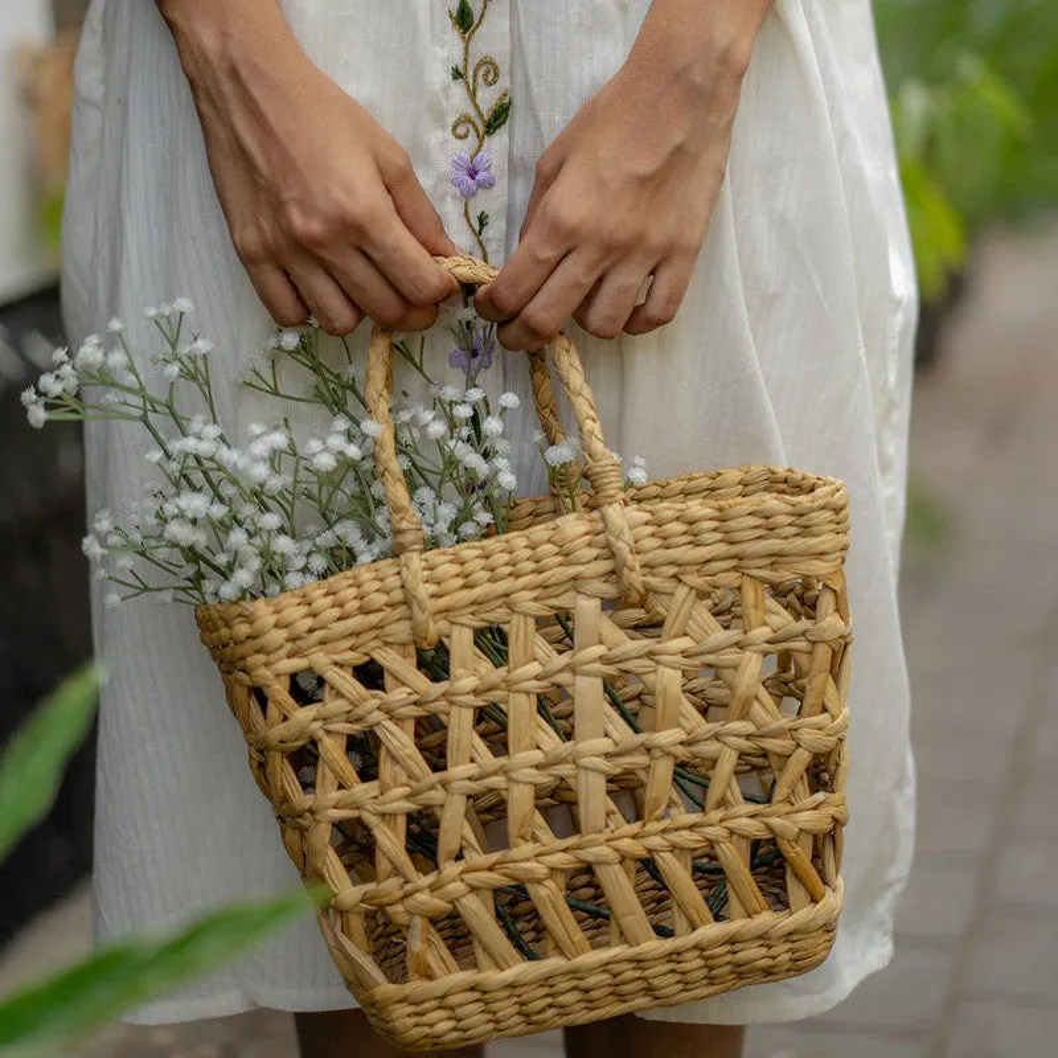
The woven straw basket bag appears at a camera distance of 116 centimeters.
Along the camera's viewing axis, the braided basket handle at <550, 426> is 123 centimeters out.
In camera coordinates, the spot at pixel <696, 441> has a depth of 127 centimeters.
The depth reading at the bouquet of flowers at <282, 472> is 124 centimeters.
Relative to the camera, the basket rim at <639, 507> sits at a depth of 114 centimeters.
